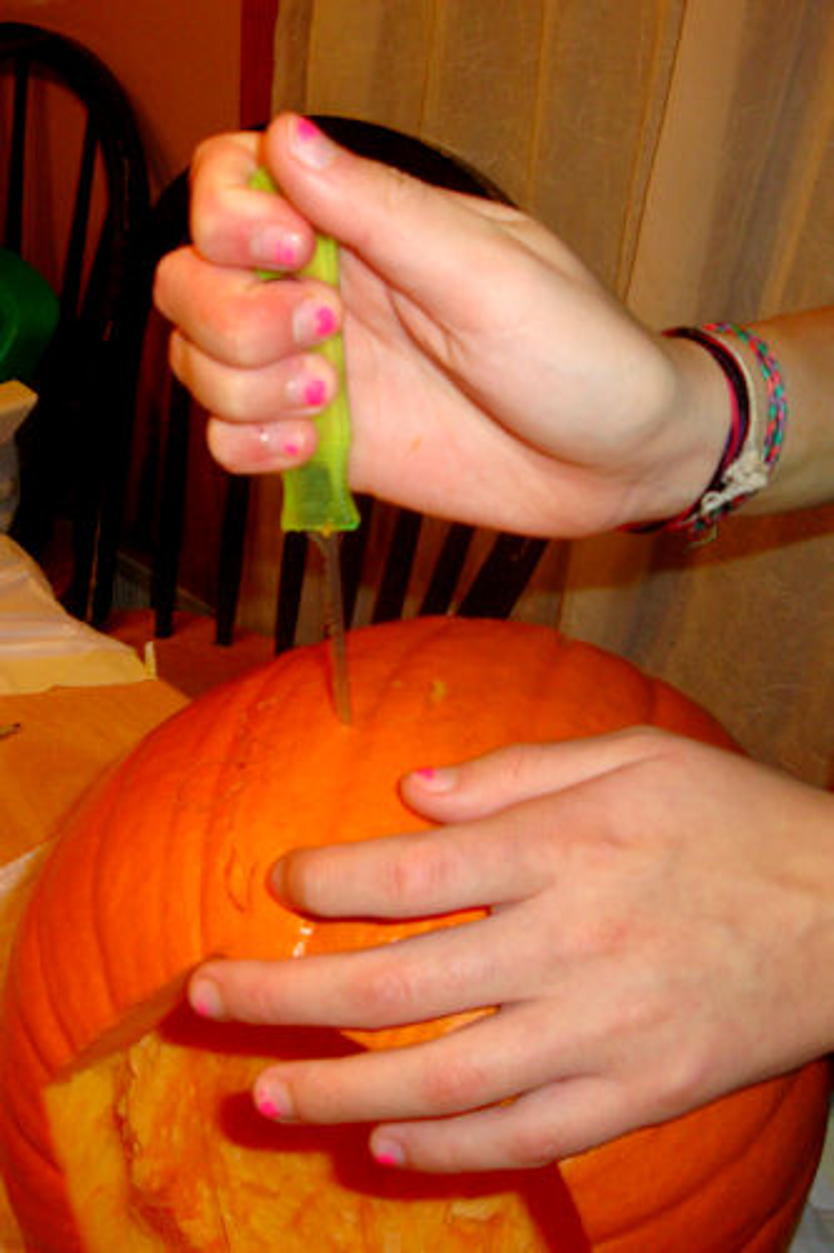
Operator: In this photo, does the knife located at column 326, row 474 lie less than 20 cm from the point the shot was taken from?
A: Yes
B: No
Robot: B: No
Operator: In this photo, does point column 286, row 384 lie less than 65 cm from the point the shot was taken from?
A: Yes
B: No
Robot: A: Yes
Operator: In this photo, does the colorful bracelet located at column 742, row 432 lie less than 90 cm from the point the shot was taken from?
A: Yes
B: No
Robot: A: Yes
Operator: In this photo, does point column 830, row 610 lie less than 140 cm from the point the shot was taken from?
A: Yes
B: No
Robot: A: Yes
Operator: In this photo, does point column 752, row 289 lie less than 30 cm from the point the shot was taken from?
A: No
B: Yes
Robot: A: No
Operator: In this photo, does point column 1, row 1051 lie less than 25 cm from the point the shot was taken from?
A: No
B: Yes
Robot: A: No
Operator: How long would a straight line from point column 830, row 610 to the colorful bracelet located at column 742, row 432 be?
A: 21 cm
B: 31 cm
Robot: A: 21 cm
